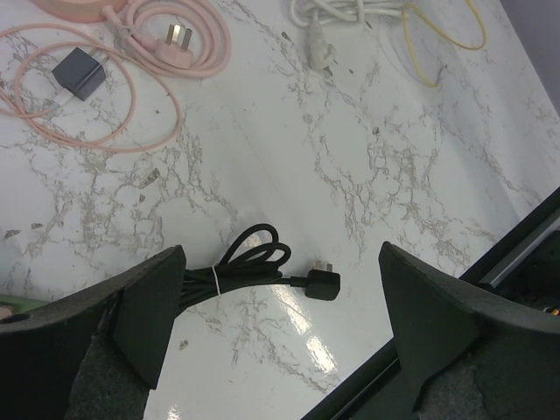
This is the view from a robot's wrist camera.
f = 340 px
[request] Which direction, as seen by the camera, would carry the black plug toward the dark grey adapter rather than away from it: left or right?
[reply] left
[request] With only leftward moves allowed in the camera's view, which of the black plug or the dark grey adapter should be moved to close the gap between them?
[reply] the black plug
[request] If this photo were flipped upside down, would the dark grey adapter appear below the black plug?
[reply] yes
